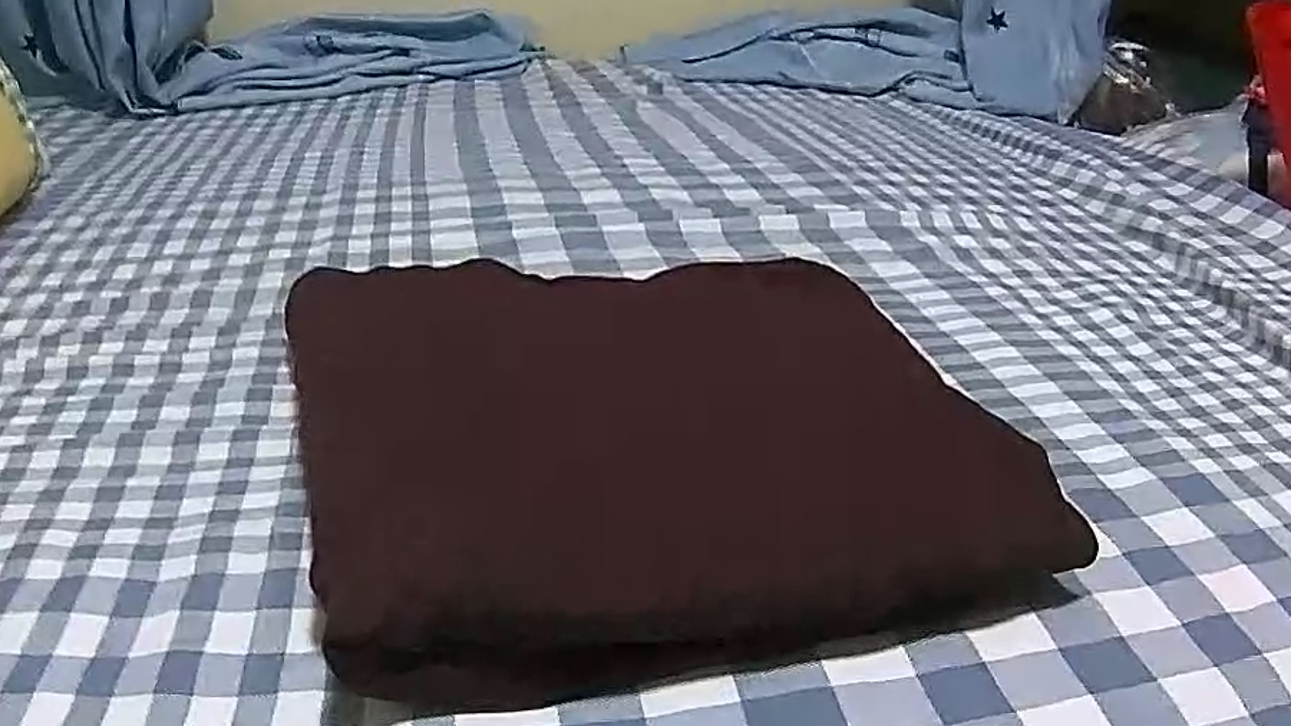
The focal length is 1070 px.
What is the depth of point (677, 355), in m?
0.510
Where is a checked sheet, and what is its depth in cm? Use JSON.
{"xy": [43, 525], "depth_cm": 44.4}
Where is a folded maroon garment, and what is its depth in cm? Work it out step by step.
Pixel: (661, 467)
Edges: (306, 499), (1013, 427)
Span in the image = √((1013 - 306)² + (499 - 427)²) = 711 px
True span ≈ 29.4 cm
Depth = focal length × true span / span in the image = 1070 × 29.4 / 711 = 44.2 cm
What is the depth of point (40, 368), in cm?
59.1
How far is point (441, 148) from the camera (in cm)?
105.1
